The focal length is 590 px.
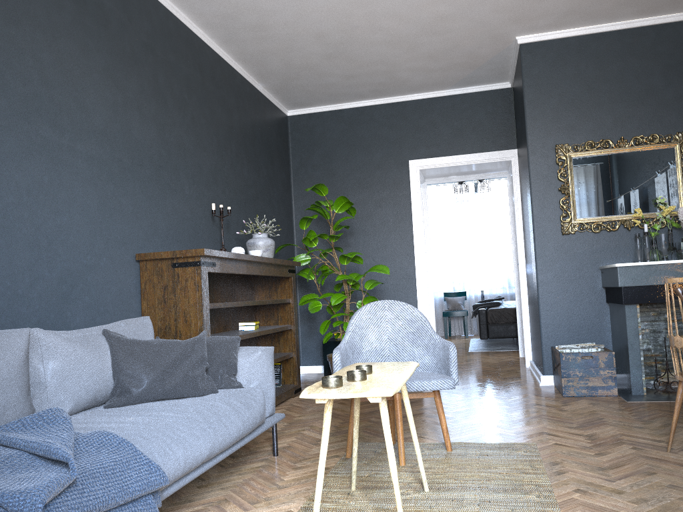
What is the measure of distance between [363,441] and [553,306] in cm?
239

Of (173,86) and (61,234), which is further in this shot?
(173,86)

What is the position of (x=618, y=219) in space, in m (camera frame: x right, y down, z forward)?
(2.29, -0.38, 4.88)

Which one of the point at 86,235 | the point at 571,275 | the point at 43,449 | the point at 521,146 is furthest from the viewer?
the point at 521,146

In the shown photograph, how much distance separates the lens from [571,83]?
5040 millimetres

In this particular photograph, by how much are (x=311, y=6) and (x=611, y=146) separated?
8.82 ft

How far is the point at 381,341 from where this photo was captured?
10.9 ft

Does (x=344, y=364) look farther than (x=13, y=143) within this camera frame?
Yes

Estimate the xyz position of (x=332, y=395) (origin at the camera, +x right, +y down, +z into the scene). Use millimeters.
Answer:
(-29, 412, 1882)

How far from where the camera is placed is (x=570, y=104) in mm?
5034

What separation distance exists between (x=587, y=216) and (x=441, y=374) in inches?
103

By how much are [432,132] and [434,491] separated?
465 centimetres

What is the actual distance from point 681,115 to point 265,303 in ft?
12.2

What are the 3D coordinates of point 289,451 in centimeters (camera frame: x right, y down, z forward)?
(-29, 104, 329)

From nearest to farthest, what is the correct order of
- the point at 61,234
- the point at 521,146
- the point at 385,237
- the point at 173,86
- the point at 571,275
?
the point at 61,234, the point at 173,86, the point at 571,275, the point at 521,146, the point at 385,237

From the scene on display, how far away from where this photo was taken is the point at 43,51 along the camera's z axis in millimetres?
2923

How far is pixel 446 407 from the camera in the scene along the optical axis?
4266 millimetres

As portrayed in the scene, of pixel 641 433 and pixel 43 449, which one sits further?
pixel 641 433

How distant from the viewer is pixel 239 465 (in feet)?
10.0

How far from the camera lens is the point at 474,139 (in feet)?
20.8

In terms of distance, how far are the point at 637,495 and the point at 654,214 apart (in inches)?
124

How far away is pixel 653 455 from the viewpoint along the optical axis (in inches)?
112

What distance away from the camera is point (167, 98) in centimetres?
411
